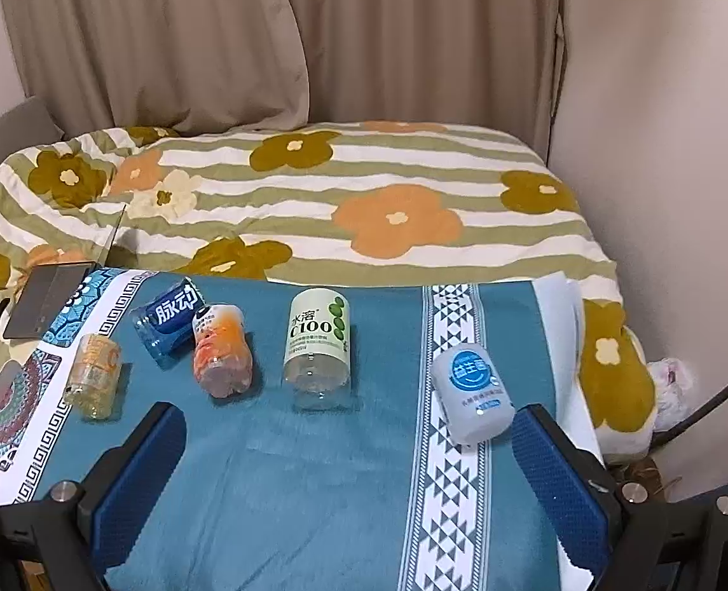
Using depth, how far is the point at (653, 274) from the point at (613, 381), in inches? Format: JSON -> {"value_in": 17.9}
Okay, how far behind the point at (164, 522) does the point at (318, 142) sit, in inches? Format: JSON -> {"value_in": 33.5}
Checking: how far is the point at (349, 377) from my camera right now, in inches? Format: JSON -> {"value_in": 15.3}
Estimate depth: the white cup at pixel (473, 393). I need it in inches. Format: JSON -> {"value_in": 12.0}
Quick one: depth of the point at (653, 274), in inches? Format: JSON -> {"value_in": 29.4}
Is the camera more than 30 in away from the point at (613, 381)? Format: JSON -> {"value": false}
